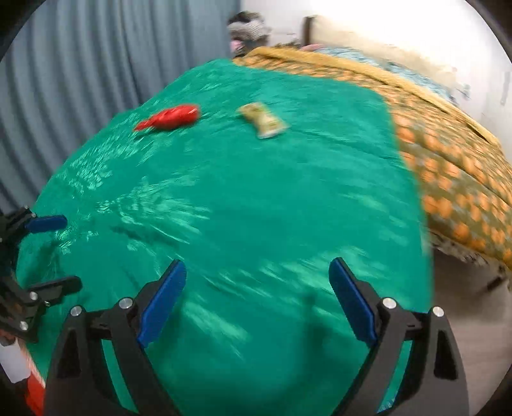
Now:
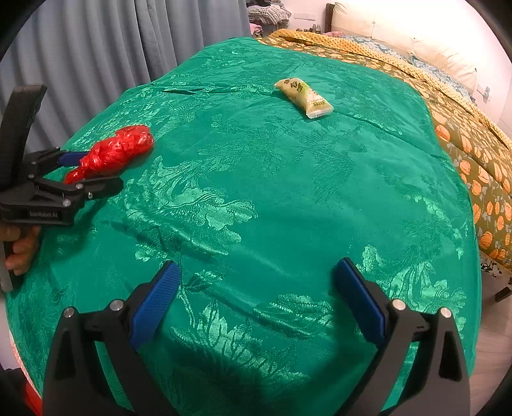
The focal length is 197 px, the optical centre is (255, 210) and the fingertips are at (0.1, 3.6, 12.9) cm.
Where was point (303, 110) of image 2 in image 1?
[259, 131]
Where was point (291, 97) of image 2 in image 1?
[251, 120]
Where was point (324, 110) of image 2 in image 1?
[276, 130]
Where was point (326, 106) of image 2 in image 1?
[279, 126]
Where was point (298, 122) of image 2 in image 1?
[255, 142]
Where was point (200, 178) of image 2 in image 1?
[174, 192]
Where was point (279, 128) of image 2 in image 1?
[239, 148]
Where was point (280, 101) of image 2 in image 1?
[243, 124]
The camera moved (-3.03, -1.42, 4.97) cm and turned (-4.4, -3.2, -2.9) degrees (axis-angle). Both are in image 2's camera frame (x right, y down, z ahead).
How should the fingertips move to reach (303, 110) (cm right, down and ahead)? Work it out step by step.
Match in image 1: (259, 131)
Lens distortion: too large to triangulate
Depth by eye ~ 22.0 cm
Right of the camera ~ 6.1 cm
Down from the camera ~ -12.6 cm
From the fingertips = (right, down, depth) - fingertips = (6.1, -12.6, 22.0) - (0.1, 3.6, 12.9) = (6.0, -16.2, 9.1) cm
Is that point where the fingertips would close? no
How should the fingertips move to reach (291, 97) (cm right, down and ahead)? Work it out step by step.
Match in image 1: (251, 120)
Lens distortion: too large to triangulate
Depth by eye ~ 23.3 cm
Right of the camera ~ 4.9 cm
Down from the camera ~ -15.4 cm
From the fingertips = (right, down, depth) - fingertips = (4.9, -15.4, 23.3) - (0.1, 3.6, 12.9) = (4.8, -19.0, 10.4) cm
Is that point where the fingertips would close? no
